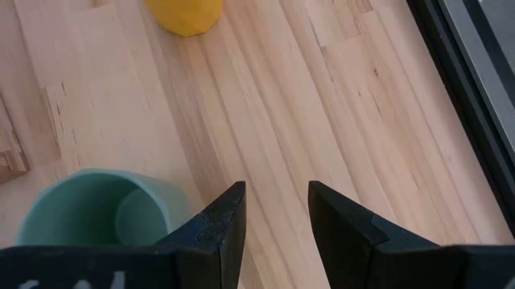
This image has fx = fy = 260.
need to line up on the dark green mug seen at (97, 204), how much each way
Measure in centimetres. Left by 13.2 centimeters / down by 5.7 centimeters
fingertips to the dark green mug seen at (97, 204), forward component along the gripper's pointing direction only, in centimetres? 7.5 centimeters
